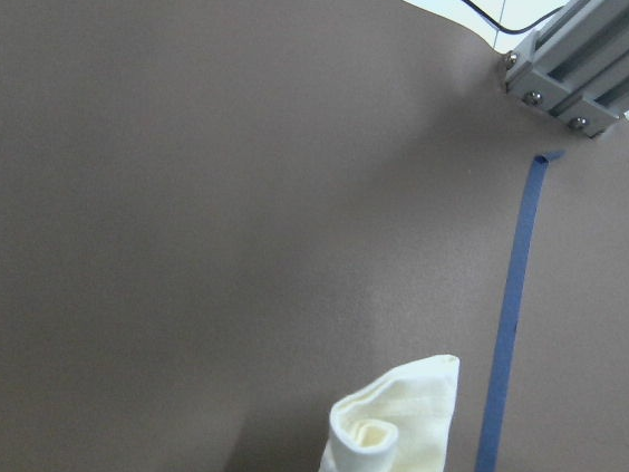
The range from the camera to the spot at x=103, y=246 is 8 inches.
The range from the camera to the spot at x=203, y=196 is 9 inches.
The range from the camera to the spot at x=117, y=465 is 7 inches.
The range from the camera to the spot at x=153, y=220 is 9 inches.
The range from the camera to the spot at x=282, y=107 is 10 inches.
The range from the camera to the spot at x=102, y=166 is 9 inches.
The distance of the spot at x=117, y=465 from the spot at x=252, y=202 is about 5 inches.
